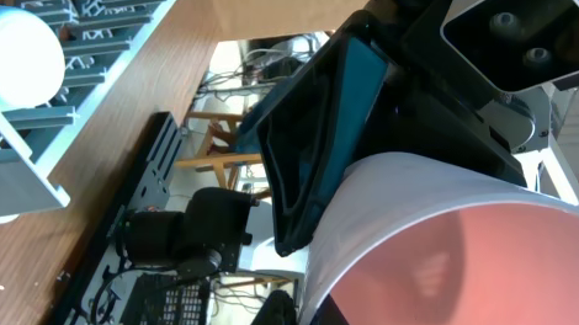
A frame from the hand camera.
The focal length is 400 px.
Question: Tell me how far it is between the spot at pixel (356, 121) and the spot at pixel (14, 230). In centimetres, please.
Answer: Approximately 34.0 cm.

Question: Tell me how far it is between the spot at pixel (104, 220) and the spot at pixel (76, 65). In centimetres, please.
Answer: Approximately 17.0 cm.

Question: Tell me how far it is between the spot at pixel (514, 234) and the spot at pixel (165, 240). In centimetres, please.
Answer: Approximately 37.9 cm.

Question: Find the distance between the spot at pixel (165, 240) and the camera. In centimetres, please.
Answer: Roughly 43.0 cm from the viewpoint.

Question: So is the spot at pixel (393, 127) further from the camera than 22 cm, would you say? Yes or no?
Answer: no

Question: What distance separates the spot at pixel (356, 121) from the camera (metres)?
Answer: Maybe 0.139 m.

